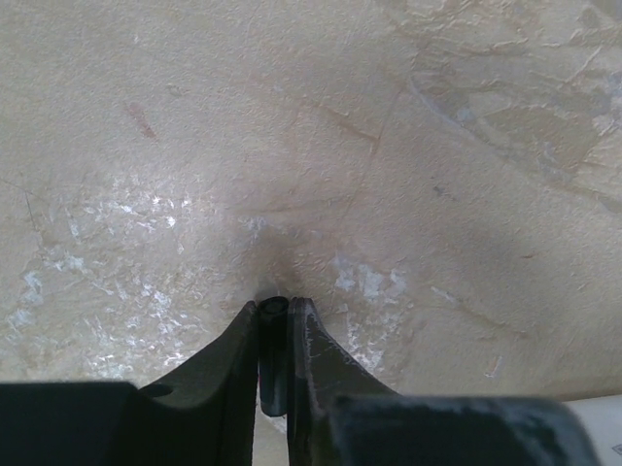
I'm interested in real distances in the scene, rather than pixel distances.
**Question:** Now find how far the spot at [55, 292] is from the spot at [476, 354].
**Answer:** Approximately 0.157 m.

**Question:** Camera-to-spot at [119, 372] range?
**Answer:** The spot at [119, 372] sits about 0.151 m away.

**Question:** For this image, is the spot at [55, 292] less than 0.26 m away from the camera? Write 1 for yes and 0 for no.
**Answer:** 1

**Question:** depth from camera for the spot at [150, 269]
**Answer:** That's 0.145 m.

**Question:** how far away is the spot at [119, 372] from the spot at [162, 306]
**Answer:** I'd say 0.031 m.

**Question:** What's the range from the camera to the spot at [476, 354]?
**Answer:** Its depth is about 0.161 m.

